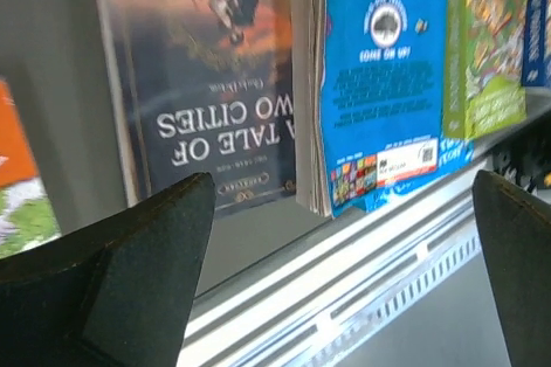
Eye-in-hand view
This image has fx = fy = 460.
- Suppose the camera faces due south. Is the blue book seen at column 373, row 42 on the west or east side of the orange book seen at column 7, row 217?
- West
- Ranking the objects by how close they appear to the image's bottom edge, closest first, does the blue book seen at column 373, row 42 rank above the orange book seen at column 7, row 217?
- No
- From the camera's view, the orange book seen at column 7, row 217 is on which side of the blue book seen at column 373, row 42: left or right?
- Left
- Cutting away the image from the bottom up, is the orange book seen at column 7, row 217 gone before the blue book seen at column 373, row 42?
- Yes
